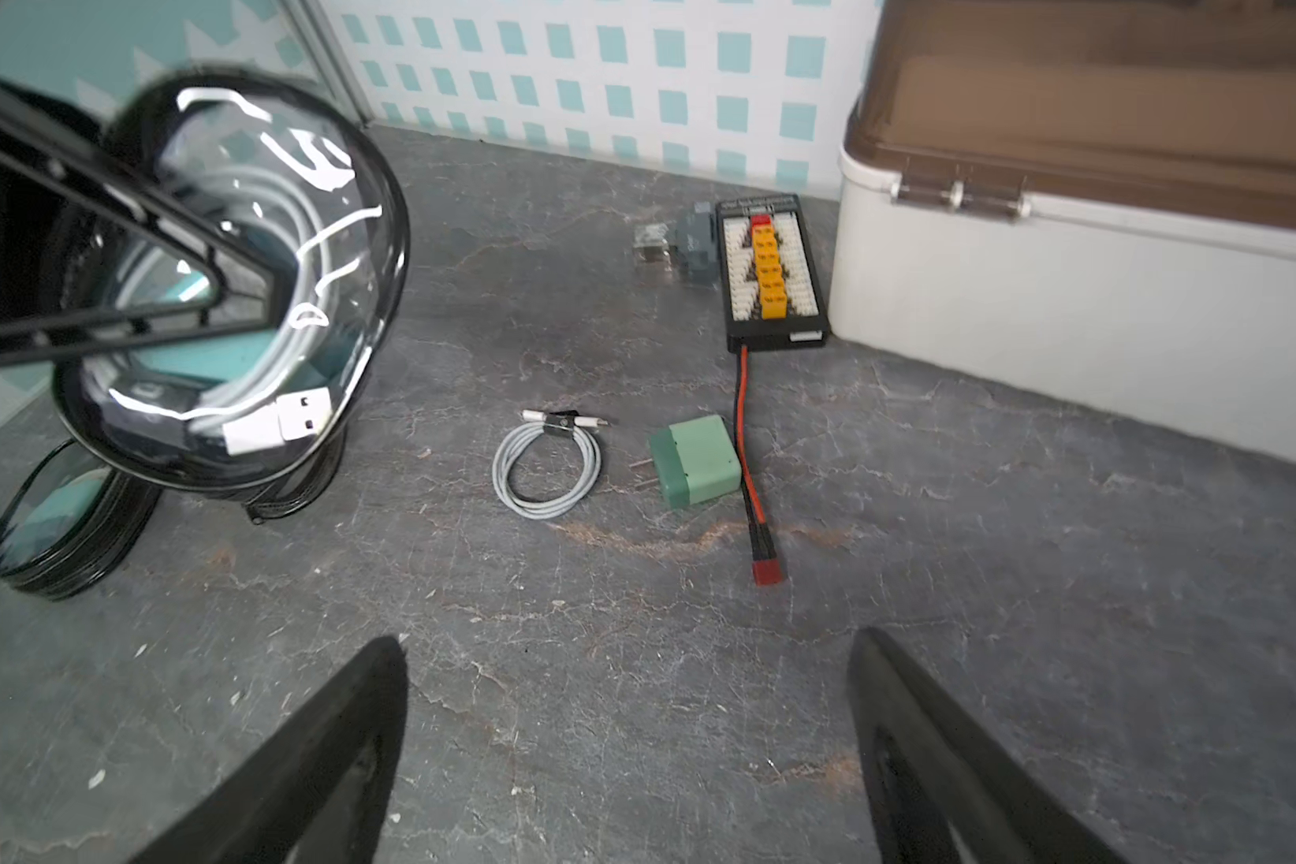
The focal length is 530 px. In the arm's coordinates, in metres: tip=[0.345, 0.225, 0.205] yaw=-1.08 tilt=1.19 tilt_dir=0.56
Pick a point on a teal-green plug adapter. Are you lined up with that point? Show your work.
Teal-green plug adapter: pixel (693, 461)
Going straight down, the gripper lands at: (689, 797)
Gap right in the image ~ 0.016 m
Gap up in the image ~ 0.142 m
Image right, in the arm's axes = (cos(yaw), sin(yaw)) = (cos(-1.08), sin(-1.08)) = (0.471, -0.882)
Image up, in the arm's axes = (-sin(yaw), cos(yaw)) = (0.882, 0.471)
Move = gap right * image right + gap up * image up = 0.016 * (0.471, -0.882) + 0.142 * (0.882, 0.471) = (0.133, 0.053) m
Target = tip + move = (0.345, 0.225) + (0.133, 0.053) = (0.478, 0.278) m
Distance to move = sqrt(0.133**2 + 0.053**2) = 0.143 m
Lined up (within 0.02 m)? 0.143 >= 0.02, so no
